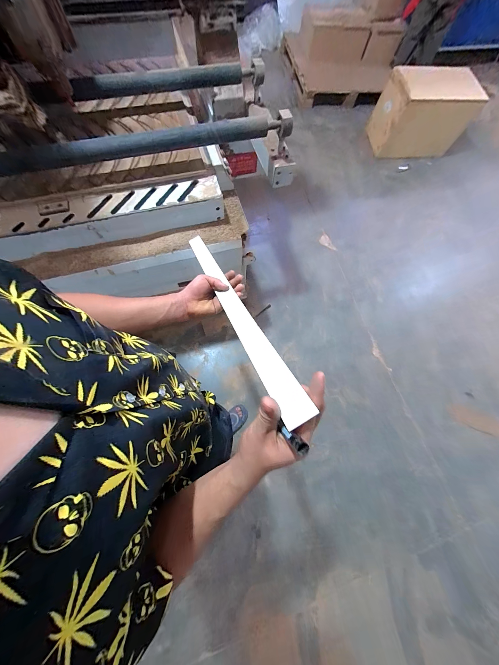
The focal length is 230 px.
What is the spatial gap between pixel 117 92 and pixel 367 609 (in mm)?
2504

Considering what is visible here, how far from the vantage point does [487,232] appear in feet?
6.384

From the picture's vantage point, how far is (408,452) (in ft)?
4.524

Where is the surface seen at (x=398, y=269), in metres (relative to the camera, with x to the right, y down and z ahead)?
(1.196, -0.505, 1.850)

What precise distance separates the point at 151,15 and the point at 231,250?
89.0 cm

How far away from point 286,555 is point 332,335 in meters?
1.307

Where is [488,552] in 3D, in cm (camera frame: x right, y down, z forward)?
(119.8, 110.8, 116.0)

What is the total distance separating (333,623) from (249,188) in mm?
2640

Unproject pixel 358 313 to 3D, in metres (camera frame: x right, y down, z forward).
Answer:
(0.818, -0.140, 1.733)

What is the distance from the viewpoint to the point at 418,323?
1.723 m

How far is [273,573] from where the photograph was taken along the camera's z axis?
3.914 ft

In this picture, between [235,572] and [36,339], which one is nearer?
[36,339]

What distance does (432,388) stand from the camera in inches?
61.14

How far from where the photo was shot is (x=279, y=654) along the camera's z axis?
1057mm

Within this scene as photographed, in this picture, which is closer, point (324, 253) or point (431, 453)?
point (431, 453)

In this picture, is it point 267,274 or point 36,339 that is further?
point 267,274

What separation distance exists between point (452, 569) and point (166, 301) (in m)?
1.854

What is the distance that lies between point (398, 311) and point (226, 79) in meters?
1.705

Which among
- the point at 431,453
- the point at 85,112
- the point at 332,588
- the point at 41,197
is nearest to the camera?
the point at 41,197

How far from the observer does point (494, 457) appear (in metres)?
1.388

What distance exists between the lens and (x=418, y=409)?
147.6 centimetres

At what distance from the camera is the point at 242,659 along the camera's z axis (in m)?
1.063

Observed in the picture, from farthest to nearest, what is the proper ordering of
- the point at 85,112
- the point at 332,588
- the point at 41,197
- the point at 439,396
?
the point at 439,396 > the point at 332,588 > the point at 85,112 > the point at 41,197
